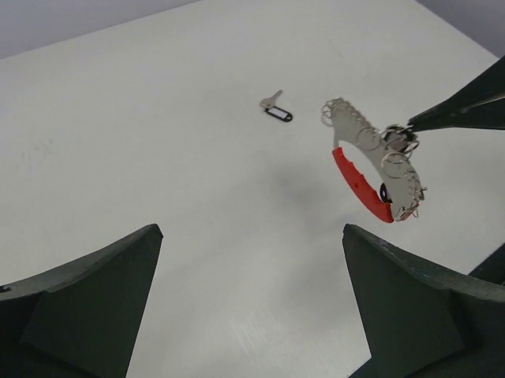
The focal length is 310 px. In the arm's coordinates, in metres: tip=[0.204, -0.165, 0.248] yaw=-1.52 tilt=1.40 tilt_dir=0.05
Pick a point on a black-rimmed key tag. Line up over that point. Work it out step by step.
Black-rimmed key tag: at (276, 112)
Spot straight below the gripper: (244, 309)
Gap right in the image ≈ 0.047 m
Gap up in the image ≈ 0.307 m
Image right, in the arm's axes = (cos(yaw), sin(yaw)) = (cos(-1.52), sin(-1.52)) = (0.051, -0.999)
Image up, in the arm's axes = (-sin(yaw), cos(yaw)) = (0.999, 0.051)
Move = gap right × image right + gap up × image up = 0.047 × (0.051, -0.999) + 0.307 × (0.999, 0.051) = (0.309, -0.031) m
Goal = tip + move = (0.204, -0.165) + (0.309, -0.031) = (0.513, -0.196) m
Distance to move = √(0.309² + (-0.031)²) = 0.311 m
Lined up before the move (within 0.02 m)? 0.311 ≥ 0.02, so no
